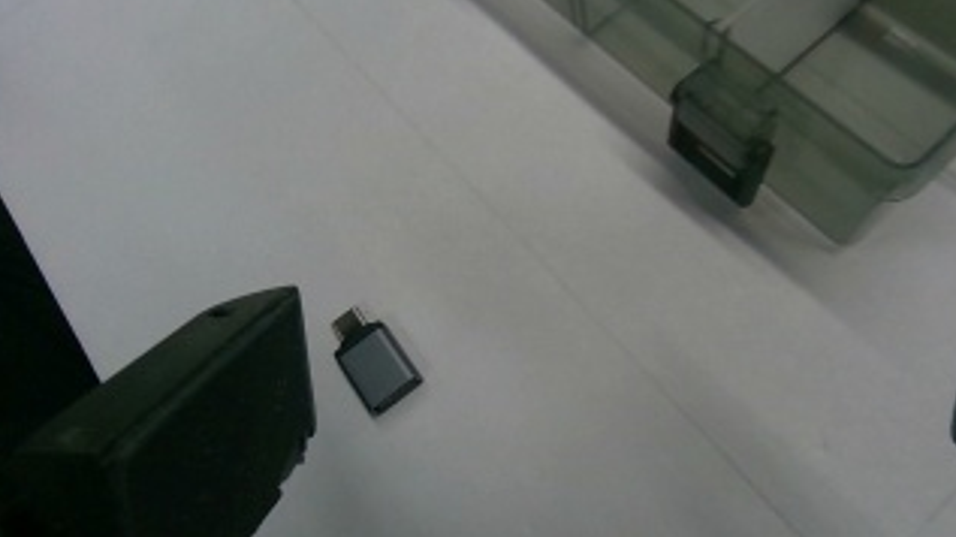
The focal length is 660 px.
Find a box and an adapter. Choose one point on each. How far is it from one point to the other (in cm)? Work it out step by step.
Box: pixel (836, 52), depth ≈ 18.0 cm
Adapter: pixel (378, 363), depth ≈ 15.9 cm
Difference across the image ≈ 14.6 cm
Depth difference = 18.0 - 15.9 = 2.1 cm
Distance = √(difference across the image² + depth difference²) = √(14.6² + 2.1²) = 14.8 cm
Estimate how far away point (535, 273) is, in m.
0.171
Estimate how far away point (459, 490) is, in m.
0.154
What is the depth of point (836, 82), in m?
0.177
